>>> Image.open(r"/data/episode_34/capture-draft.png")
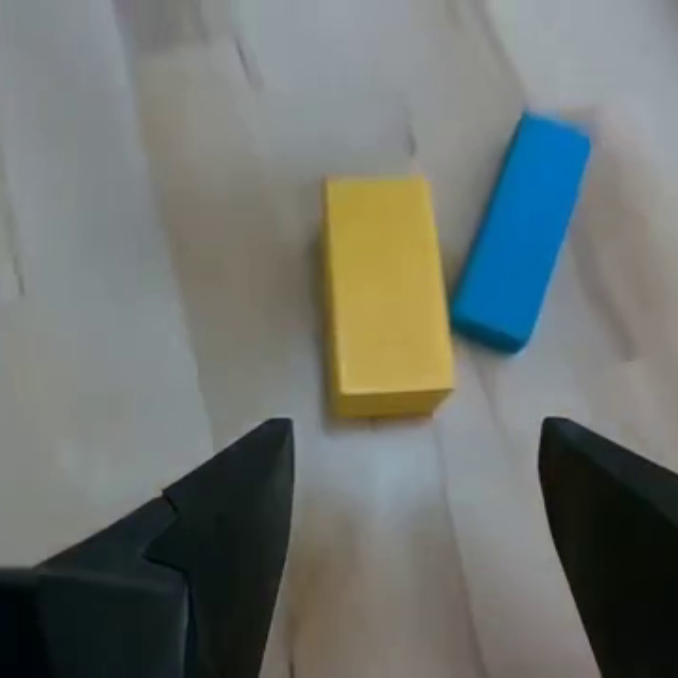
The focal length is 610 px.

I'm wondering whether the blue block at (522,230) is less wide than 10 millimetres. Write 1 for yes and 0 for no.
0
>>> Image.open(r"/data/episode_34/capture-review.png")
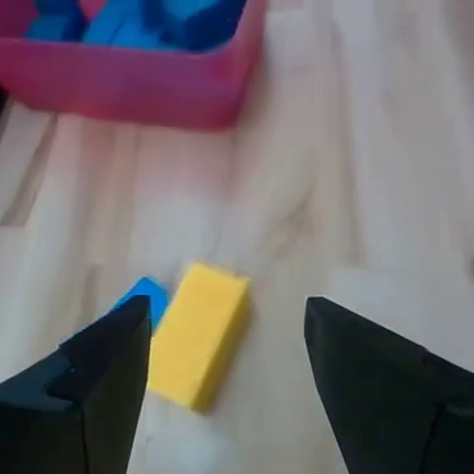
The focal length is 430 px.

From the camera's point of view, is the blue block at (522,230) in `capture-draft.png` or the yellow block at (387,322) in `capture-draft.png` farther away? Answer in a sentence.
Between the yellow block at (387,322) in `capture-draft.png` and the blue block at (522,230) in `capture-draft.png`, the object deeper in the scene is the blue block.
